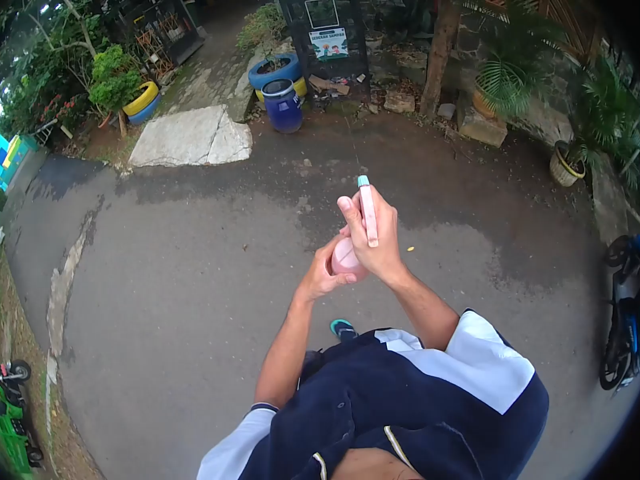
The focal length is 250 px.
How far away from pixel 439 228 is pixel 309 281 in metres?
1.63

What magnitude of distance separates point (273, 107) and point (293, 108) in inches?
7.74

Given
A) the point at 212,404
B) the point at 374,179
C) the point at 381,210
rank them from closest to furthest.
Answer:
1. the point at 381,210
2. the point at 212,404
3. the point at 374,179

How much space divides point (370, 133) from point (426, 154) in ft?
1.92

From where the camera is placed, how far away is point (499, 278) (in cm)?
154.7

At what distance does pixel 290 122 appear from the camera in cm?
212.4

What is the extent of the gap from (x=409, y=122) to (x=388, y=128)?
0.24 meters

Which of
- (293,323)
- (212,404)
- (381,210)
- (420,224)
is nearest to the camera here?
(381,210)

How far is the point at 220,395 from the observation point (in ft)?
4.35

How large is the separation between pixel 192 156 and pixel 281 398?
8.810ft

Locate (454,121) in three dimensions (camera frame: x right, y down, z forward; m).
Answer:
(1.498, -1.271, 2.167)

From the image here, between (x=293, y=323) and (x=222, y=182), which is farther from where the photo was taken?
(x=222, y=182)

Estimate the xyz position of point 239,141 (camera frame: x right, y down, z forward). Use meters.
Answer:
(-0.810, -1.012, 2.274)

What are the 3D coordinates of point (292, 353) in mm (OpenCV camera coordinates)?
(-52, 229, 456)

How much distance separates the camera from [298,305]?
0.47 m

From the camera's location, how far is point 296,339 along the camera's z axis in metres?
0.47

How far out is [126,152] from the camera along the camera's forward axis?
268.6 cm

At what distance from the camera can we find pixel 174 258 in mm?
1897

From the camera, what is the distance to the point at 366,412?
22.5cm

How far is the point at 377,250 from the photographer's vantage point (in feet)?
1.09

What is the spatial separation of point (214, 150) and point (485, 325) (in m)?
2.69

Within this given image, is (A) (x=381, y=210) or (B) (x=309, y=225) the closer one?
(A) (x=381, y=210)
